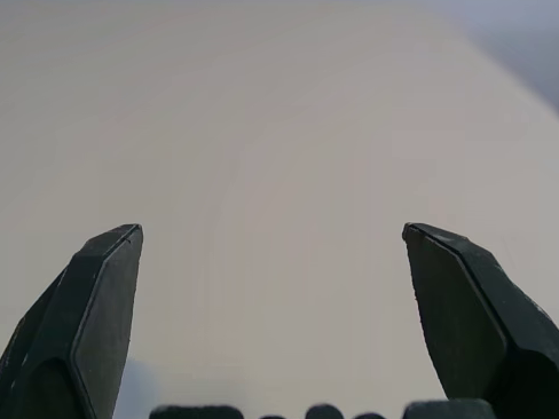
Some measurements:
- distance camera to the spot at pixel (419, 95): 21.7 in
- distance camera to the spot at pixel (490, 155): 17.6 in
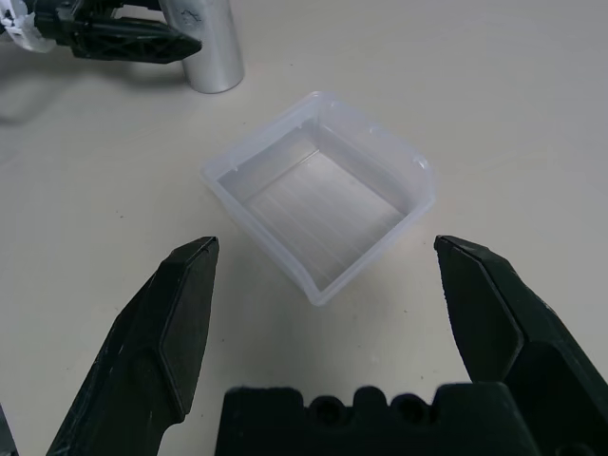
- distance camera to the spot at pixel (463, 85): 12.3 in
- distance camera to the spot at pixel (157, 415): 3.2 in
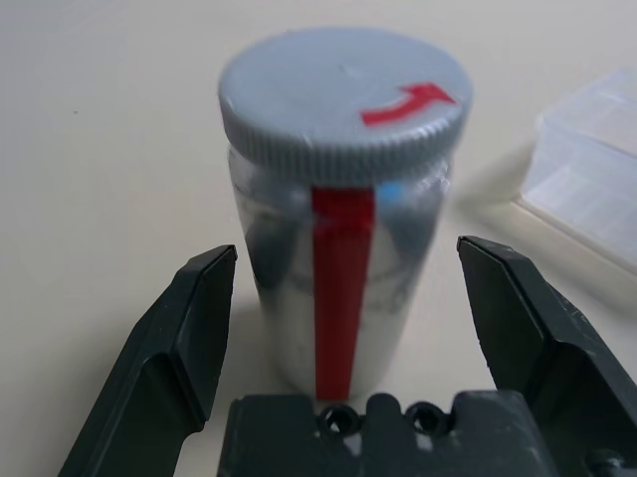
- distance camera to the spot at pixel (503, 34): 15.1 in
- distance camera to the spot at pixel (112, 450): 2.4 in
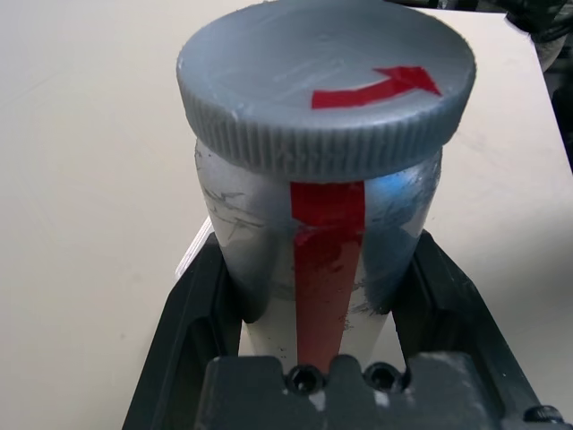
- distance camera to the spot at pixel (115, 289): 9.5 in
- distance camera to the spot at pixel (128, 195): 11.9 in
